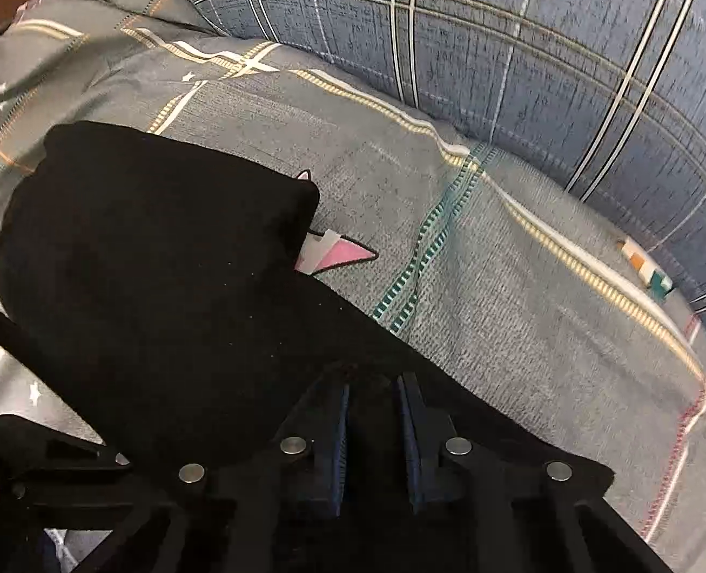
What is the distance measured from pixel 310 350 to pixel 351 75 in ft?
0.77

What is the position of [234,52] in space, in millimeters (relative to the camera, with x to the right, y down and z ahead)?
(-116, -223, 244)

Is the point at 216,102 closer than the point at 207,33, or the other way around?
the point at 216,102

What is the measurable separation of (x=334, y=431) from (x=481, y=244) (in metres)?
0.13

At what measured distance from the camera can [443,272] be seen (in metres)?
0.16

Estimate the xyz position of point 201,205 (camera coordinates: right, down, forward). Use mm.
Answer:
(-73, -39, 145)

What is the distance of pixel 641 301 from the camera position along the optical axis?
155 mm

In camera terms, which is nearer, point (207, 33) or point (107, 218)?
point (107, 218)

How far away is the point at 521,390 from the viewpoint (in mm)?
134

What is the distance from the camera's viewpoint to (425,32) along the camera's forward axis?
0.569ft

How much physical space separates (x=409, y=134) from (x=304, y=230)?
0.355 feet

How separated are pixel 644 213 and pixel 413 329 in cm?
19.2

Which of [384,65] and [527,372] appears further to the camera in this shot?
[384,65]

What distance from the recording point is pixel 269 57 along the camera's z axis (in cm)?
24.0

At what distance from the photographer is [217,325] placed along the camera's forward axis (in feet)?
0.42

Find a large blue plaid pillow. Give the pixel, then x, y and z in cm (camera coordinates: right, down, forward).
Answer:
[563, 59], at (12.2, -13.7, 13.2)

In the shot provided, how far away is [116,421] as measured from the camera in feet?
0.34

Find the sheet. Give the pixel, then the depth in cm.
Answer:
[336, 252], 16.4 cm

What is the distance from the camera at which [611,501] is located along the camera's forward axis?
113 millimetres
